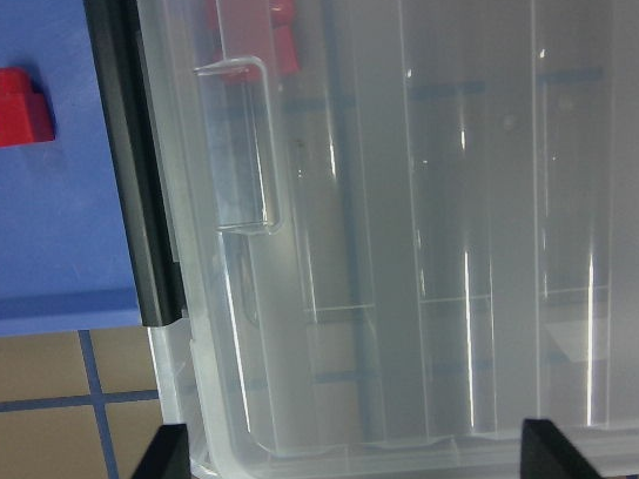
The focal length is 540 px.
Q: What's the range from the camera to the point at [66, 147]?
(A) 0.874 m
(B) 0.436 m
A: B
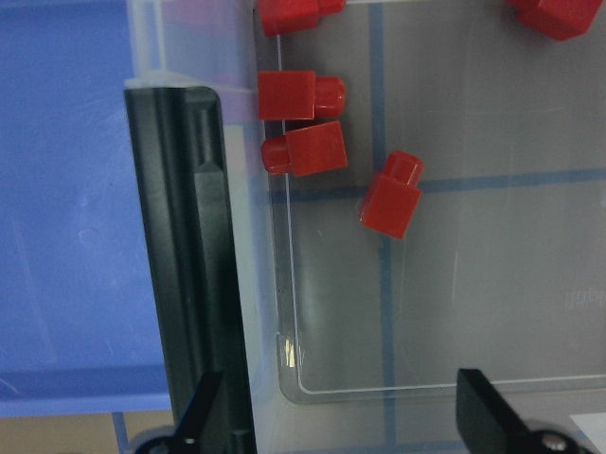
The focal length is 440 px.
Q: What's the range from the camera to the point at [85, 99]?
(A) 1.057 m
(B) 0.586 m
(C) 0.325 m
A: C
